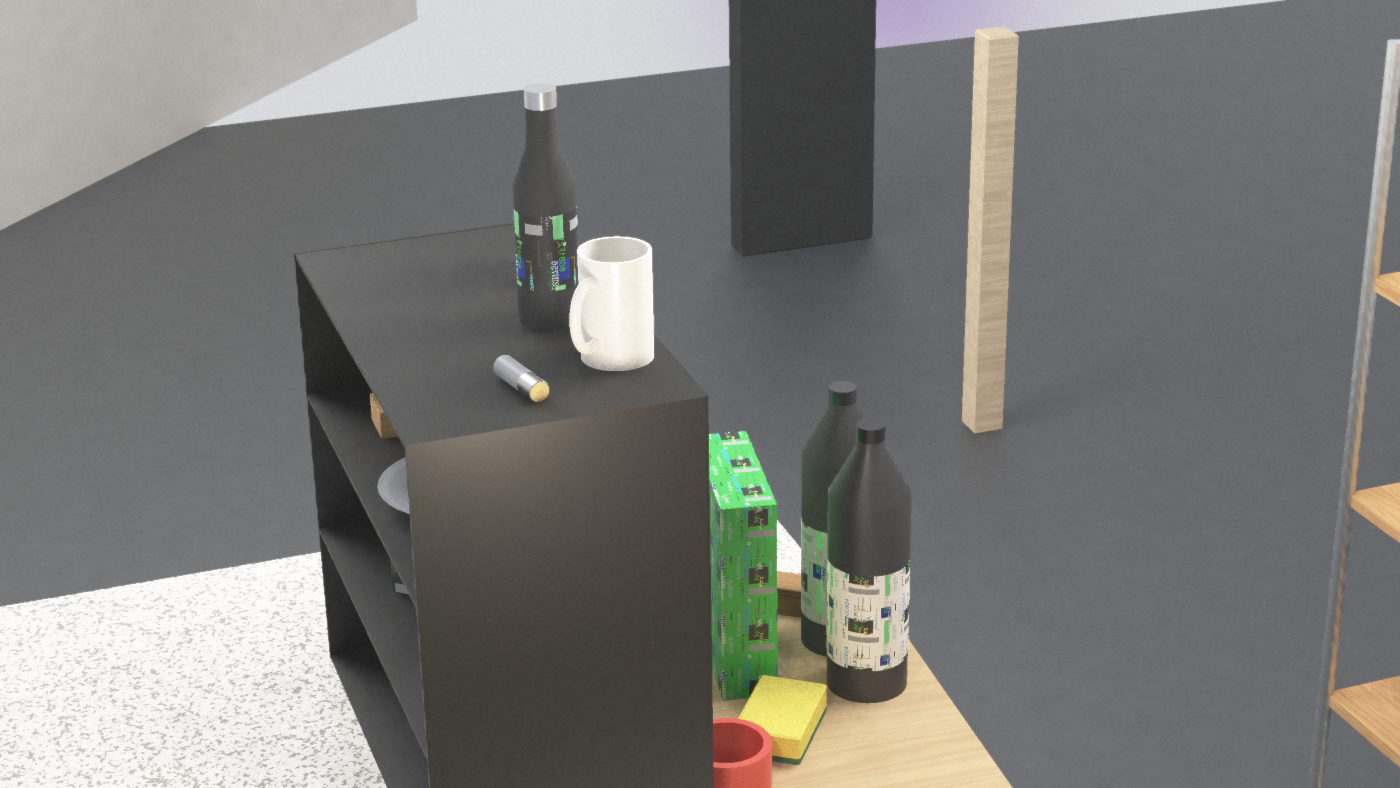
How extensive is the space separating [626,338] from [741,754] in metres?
0.523

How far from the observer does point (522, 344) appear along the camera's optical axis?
2.302 m

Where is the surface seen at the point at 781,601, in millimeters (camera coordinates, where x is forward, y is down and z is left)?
(2793, 237, -93)

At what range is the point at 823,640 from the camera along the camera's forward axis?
2.709 m

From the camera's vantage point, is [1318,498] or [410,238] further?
[1318,498]

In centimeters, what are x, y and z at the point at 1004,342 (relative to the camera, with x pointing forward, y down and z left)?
(491.2, -10.4, -61.2)

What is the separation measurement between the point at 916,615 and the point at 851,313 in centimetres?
138.1

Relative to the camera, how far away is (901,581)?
2.581 m

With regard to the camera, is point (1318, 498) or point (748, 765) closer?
point (748, 765)

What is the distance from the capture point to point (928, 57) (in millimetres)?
7372

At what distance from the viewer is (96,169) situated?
21.157 ft

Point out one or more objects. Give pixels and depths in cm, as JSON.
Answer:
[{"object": "sponge", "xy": [787, 714], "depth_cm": 254.6}]

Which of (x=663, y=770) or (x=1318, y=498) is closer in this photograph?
(x=663, y=770)

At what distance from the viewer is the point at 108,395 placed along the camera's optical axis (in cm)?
521.4

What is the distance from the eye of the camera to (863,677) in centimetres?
261.3

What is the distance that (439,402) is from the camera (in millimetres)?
2186

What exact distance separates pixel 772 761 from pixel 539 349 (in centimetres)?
53.3

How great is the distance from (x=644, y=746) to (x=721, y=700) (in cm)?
32.9
